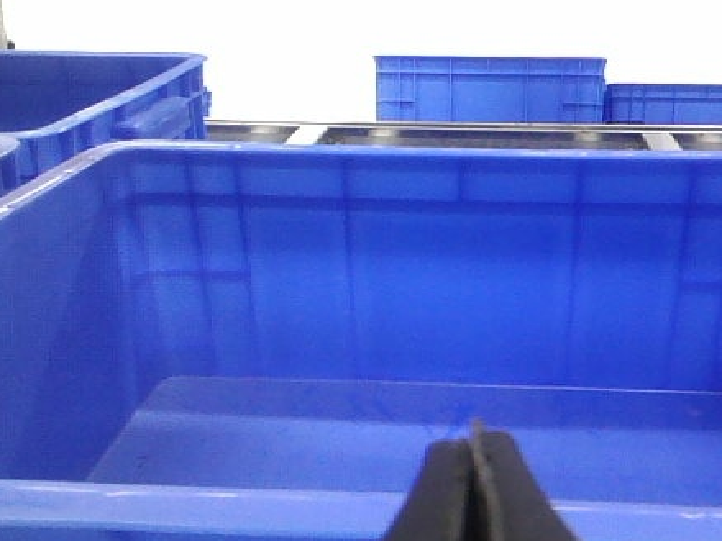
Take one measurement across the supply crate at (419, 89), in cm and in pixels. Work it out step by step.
Physical size ≈ 41.7 cm
Edges: (377, 88), (602, 91)
Size in the image = √((602 - 377)² + (91 - 88)²) = 225 px
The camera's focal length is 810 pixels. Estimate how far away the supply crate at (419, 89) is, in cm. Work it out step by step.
Distance = focal length · physical size / size in the image = 810 · 41.7 / 225 = 150.1 cm
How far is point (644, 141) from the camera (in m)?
1.109
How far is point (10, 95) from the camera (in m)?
0.804
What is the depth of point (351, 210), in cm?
48.5
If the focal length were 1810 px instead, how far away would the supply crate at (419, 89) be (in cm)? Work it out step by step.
Distance = focal length · physical size / size in the image = 1810 · 41.7 / 225 = 335.5 cm
